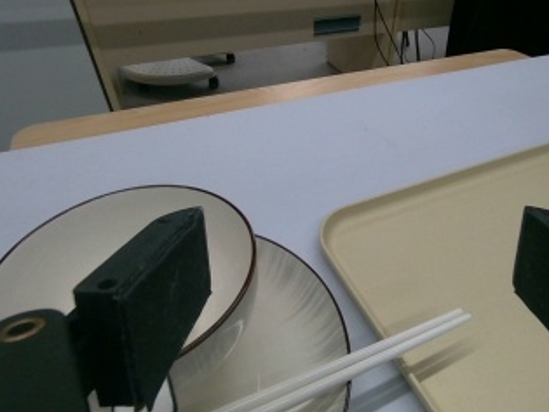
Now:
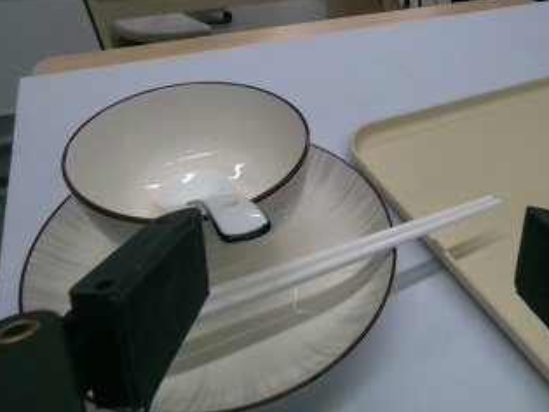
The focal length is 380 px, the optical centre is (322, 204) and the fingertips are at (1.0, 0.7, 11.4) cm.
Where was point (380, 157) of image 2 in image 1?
[350, 248]
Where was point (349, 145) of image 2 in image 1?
[318, 235]
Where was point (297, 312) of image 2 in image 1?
out of view
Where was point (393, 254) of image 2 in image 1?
[346, 387]
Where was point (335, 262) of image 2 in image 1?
[282, 404]
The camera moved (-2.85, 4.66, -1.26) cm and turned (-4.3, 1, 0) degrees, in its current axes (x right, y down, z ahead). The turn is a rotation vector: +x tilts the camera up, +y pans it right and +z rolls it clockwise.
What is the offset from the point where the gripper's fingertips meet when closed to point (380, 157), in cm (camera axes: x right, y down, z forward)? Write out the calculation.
Same point in image 1: (350, 248)
Lens distortion: small
Corrected for the turn = (350, 248) rotated by (4.3, -1, 0) degrees = (343, 219)
Parallax in y = 219 − 157 = 62 px
Pixels from centre = 219 − 204 = 15 px
Depth = (focal length × move down − pixels from centre × move ahead) ÷ parallax = (380 × 4.66 − 15 × (-1.26)) ÷ 62 = (1770.8 − (-18.9)) ÷ 62 = 1789.7 ÷ 62 = 28.9 cm
Right of the camera = (x − centre x) × depth ÷ focal length = (380 − 322) × 28.9 ÷ 380 = 4.4 cm
Down from the camera = (y − centre y) × depth ÷ focal length = (157 − 204) × 28.9 ÷ 380 = -3.6 cm
From the fingertips = (right, down, depth) − fingertips = (4.4, -3.6, 28.9) − (1.0, 0.7, 11.4) = (3.4, -4.3, 17.5) cm
Between the fingers? no
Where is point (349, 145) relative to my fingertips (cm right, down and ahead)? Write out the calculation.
Same point in image 1: (318, 235)
Lens distortion: small
Corrected for the turn = (318, 235) rotated by (4.3, -1, 0) degrees = (311, 206)
Parallax in y = 206 − 145 = 61 px
Pixels from centre = 206 − 204 = 2 px
Depth = (focal length × move down − pixels from centre × move ahead) ÷ parallax = (380 × 4.66 − 2 × (-1.26)) ÷ 61 = (1770.8 − (-2.52)) ÷ 61 = 1773.32 ÷ 61 = 29.1 cm
Right of the camera = (x − centre x) × depth ÷ focal length = (349 − 322) × 29.1 ÷ 380 = 2.1 cm
Down from the camera = (y − centre y) × depth ÷ focal length = (145 − 204) × 29.1 ÷ 380 = -4.5 cm
From the fingertips = (right, down, depth) − fingertips = (2.1, -4.5, 29.1) − (1.0, 0.7, 11.4) = (1.1, -5.2, 17.7) cm
Between the fingers? no
